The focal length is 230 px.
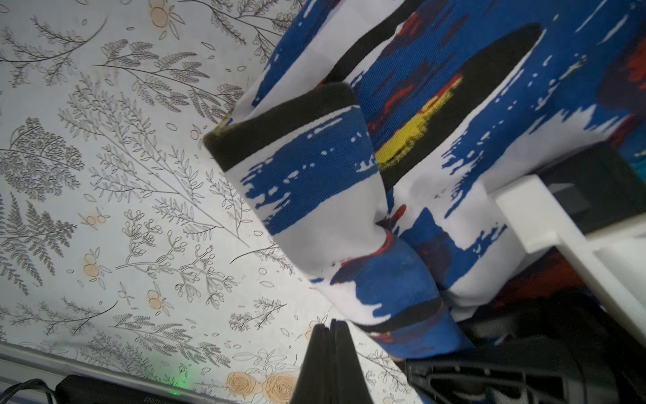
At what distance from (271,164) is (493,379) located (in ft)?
0.471

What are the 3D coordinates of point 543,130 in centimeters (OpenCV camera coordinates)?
(11.8, -3.8, 12.4)

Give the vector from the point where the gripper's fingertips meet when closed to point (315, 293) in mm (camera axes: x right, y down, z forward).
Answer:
(-9, 18, 90)

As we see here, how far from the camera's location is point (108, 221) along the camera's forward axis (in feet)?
0.589

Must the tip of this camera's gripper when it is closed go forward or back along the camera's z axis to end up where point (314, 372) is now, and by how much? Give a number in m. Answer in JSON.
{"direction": "back", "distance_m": 0.028}

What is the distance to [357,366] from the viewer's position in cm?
7.0

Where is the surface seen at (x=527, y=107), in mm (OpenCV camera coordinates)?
(111, -50, 125)

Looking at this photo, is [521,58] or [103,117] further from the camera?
[103,117]

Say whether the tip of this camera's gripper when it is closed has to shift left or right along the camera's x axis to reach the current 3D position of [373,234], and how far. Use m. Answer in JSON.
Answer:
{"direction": "right", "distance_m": 0.024}

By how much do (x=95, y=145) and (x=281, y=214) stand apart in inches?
6.42

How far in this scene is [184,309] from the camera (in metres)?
0.197

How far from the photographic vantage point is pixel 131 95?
154mm

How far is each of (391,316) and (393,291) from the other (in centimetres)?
1.4

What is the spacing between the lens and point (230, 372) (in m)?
0.213

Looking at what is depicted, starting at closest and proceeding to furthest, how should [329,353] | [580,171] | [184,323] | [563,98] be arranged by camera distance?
[329,353]
[580,171]
[563,98]
[184,323]

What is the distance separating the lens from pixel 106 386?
0.225 m

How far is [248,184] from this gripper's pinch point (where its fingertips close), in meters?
0.069

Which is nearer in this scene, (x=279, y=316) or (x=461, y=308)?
(x=461, y=308)

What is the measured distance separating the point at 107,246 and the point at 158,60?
0.144 metres

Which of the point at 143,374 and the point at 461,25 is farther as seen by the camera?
the point at 143,374

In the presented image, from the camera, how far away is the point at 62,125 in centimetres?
16.2

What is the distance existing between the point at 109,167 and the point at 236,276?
120 mm

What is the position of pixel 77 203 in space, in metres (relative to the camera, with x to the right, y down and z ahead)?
(-0.195, 0.000, 0.177)

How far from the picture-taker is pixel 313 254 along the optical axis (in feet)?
0.379

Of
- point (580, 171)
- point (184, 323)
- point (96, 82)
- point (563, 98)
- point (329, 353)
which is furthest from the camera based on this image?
point (184, 323)

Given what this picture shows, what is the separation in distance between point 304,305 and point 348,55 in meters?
0.173

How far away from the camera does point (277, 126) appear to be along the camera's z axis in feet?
0.331
